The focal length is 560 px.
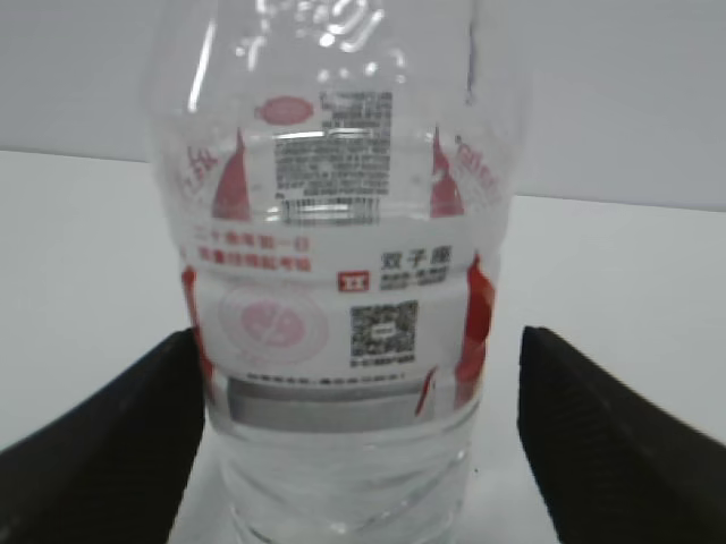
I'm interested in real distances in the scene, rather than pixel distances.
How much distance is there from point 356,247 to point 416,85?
0.305 meters

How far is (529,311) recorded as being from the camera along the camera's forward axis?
28.9 centimetres

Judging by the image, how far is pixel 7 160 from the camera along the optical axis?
448mm

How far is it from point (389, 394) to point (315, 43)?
0.311 meters

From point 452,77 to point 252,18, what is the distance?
0.442 feet

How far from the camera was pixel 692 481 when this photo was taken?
0.220 feet

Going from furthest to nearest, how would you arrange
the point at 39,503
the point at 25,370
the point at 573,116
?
the point at 573,116
the point at 25,370
the point at 39,503

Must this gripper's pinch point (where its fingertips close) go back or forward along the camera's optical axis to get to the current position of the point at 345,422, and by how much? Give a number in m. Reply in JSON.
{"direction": "back", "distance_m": 0.019}

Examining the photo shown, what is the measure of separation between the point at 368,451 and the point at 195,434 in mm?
36

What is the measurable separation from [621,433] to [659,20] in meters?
0.310

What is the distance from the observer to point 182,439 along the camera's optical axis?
10.7 cm

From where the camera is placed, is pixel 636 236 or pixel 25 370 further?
pixel 636 236

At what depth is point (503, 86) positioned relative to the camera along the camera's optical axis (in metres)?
0.354

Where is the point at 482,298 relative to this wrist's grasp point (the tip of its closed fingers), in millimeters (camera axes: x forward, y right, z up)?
(176, 64, 0)

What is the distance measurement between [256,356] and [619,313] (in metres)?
0.243

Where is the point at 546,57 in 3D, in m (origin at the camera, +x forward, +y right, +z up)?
(0.338, 0.109, 0.117)

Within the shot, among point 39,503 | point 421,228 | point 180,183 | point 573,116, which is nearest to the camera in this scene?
point 39,503

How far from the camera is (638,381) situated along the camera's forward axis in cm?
24.9

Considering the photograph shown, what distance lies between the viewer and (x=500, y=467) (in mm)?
215

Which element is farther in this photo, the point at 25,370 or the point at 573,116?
the point at 573,116

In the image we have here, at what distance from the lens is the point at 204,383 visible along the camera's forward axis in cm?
11.4

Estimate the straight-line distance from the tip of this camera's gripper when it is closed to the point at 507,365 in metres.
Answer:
0.155

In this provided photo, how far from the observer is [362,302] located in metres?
0.086

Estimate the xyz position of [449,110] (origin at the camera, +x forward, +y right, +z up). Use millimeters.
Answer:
(370, 56, 93)

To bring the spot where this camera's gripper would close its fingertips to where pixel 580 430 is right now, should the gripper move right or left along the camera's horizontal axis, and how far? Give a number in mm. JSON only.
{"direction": "right", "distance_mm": 36}

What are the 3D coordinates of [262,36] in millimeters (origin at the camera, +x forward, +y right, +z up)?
(368, -68, 141)

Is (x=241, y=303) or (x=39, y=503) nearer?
(x=39, y=503)
